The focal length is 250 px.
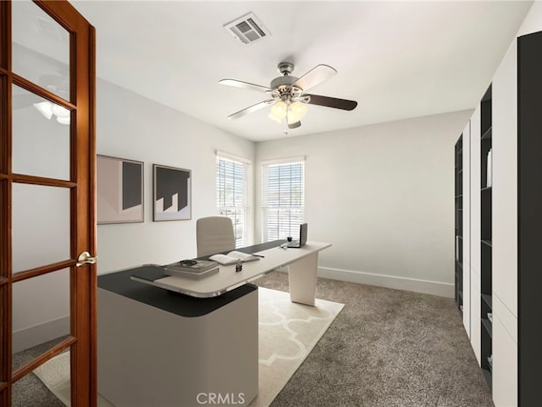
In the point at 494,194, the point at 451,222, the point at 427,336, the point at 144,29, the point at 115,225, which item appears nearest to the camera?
the point at 494,194

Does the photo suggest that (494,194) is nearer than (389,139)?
Yes

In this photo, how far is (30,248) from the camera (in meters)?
1.03

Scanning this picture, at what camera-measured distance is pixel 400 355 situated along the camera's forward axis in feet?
6.90

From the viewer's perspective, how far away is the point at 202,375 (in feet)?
4.22

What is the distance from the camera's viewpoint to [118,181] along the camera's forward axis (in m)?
2.85

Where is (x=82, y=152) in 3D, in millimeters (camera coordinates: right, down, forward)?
(-912, -245, 1227)

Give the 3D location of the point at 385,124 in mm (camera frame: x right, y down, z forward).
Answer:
(1843, -1272, 3902)

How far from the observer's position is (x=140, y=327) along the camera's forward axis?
1436mm

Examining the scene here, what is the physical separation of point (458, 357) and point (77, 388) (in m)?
2.67

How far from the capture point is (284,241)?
3246mm

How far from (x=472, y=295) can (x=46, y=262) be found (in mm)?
2886

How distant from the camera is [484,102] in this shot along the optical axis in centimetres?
172

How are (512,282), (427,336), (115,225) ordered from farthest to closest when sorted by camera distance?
(115,225) → (427,336) → (512,282)

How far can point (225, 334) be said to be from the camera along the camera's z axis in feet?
4.57

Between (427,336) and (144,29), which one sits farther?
(427,336)

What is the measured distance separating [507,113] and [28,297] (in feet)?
7.77

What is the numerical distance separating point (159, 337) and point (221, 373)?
1.29 ft

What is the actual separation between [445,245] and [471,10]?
2.91m

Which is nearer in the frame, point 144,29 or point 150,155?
point 144,29

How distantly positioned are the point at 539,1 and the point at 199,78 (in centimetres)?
268

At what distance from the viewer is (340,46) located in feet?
6.65

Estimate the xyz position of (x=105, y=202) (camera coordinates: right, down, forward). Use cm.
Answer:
(-177, -1, 271)
